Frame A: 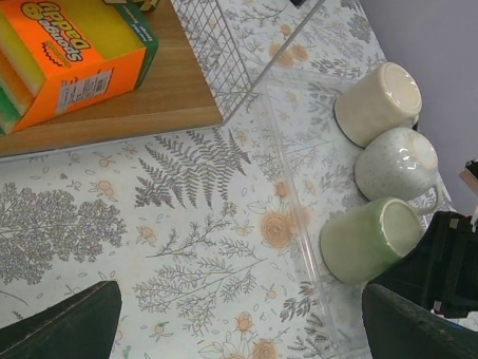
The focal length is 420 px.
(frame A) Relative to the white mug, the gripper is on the left.
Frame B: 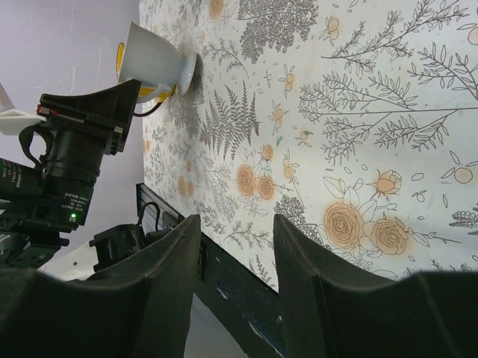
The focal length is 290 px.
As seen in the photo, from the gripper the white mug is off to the left.
